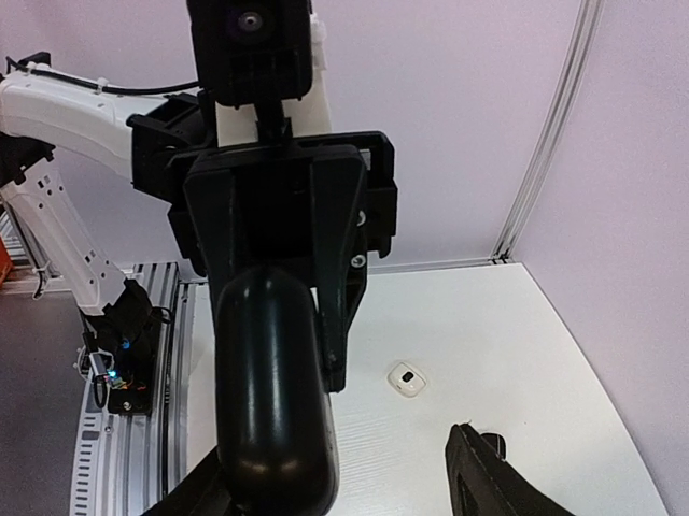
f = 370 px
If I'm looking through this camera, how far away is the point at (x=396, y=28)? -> Around 47 centimeters
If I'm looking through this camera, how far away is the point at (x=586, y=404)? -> Around 51 centimeters
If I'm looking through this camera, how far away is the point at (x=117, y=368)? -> Around 42 centimeters
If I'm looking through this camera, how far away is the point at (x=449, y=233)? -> Around 78 centimeters
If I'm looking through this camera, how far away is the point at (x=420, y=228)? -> Around 75 centimeters
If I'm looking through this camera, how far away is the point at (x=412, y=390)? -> Around 51 centimeters
